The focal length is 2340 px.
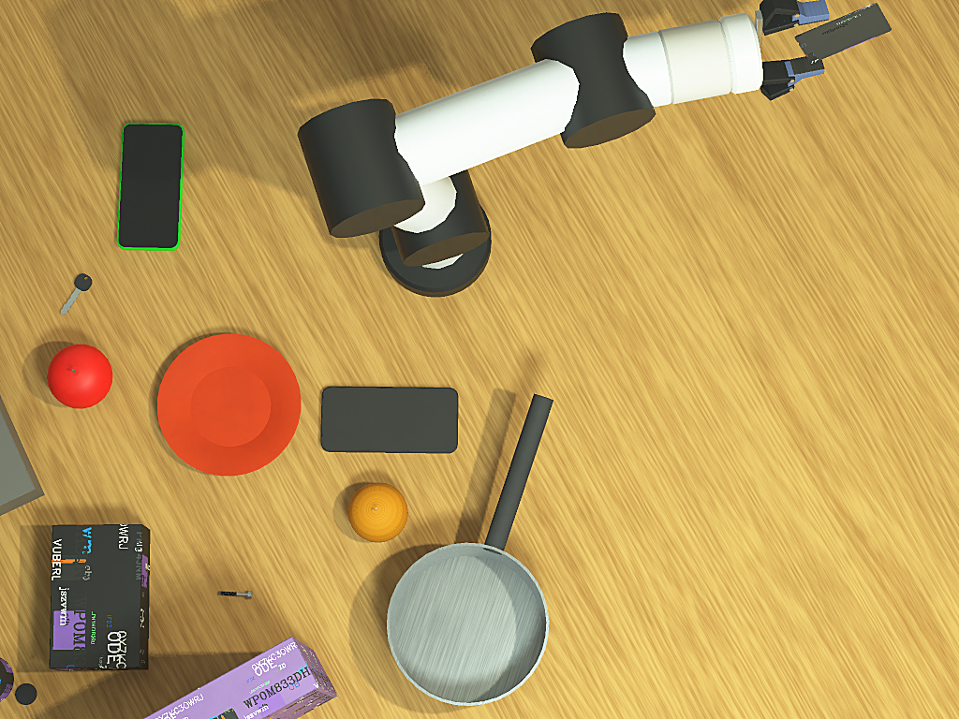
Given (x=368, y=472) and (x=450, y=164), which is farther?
(x=368, y=472)

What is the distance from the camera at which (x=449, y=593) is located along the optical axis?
8.323 ft

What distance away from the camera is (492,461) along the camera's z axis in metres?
2.566

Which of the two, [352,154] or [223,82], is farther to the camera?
[223,82]

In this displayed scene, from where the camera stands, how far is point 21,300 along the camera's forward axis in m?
2.601

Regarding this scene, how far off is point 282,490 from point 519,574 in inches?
10.89

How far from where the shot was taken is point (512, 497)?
245.3 cm

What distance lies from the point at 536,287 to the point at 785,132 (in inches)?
13.10

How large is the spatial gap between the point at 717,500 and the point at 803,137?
0.423 metres

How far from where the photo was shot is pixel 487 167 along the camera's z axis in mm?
2623

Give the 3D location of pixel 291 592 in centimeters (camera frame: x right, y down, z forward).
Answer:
(-20.4, 25.3, 254.2)

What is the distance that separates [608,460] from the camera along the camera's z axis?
2565 millimetres

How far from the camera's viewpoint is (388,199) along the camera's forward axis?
7.067ft

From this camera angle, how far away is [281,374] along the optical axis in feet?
8.429

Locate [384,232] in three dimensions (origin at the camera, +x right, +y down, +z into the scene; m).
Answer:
(-0.105, -0.140, 2.575)

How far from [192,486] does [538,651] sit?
0.419 meters

